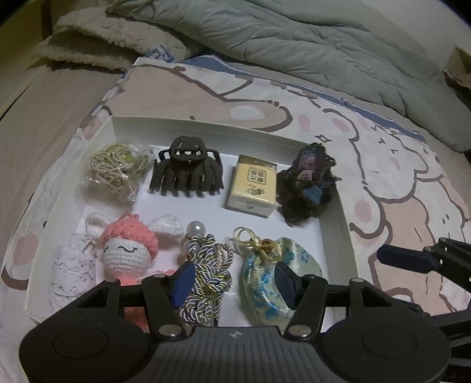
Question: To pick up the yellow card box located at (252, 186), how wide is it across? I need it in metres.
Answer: I'd estimate 0.055m.

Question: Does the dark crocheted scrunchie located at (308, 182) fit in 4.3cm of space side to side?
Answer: No

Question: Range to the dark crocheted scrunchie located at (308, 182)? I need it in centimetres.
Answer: It's roughly 25.0cm from the lens.

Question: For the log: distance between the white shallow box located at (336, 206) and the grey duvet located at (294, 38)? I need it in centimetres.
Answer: They're about 61.8cm apart.

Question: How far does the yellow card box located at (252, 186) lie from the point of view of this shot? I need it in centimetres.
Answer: Estimated at 25.6cm.

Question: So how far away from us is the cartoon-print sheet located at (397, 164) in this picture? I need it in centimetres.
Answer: 41.7cm from the camera.

